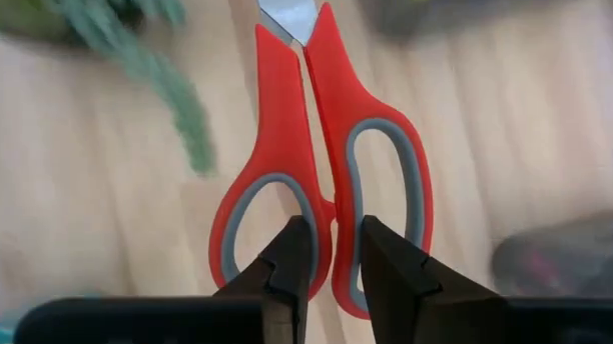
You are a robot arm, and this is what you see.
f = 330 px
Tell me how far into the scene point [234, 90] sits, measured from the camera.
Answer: 9.1 inches.
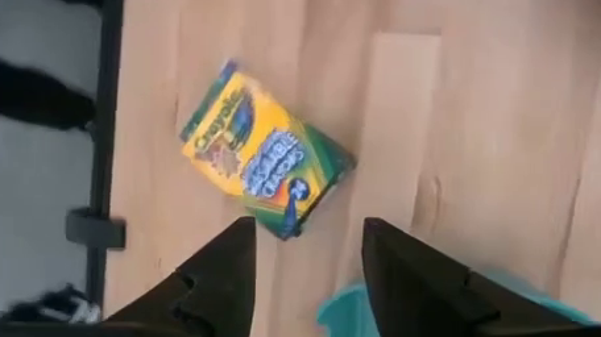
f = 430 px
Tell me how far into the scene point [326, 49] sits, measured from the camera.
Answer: 11.6 inches.
